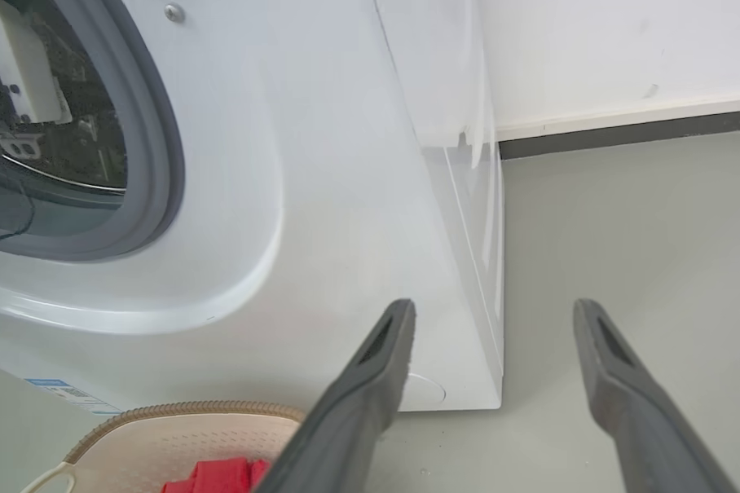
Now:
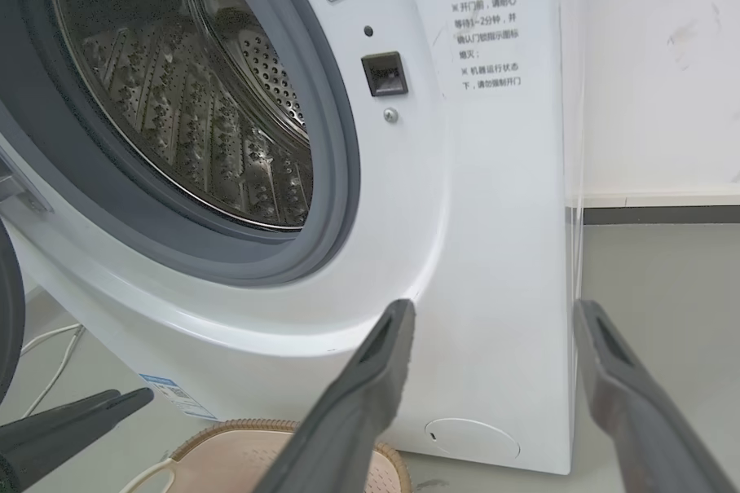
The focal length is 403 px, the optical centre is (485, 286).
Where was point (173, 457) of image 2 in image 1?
[67, 460]
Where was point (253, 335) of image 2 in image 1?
[123, 316]
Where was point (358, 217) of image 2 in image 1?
[187, 161]
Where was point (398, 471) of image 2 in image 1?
hidden
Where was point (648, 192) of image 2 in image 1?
[564, 116]
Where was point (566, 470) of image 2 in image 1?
[496, 405]
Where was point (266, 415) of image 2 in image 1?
[169, 400]
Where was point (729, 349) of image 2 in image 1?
[650, 266]
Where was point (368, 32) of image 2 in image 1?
out of view
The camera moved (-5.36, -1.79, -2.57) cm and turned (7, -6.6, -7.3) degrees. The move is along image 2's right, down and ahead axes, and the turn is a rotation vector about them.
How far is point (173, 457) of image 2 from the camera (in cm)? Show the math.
In image 1: (67, 460)
Lens distortion: too large to triangulate
Depth ≈ 44.0 cm
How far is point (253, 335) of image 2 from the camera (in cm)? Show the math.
In image 1: (123, 316)
Lens distortion: too large to triangulate
Depth ≈ 43.9 cm
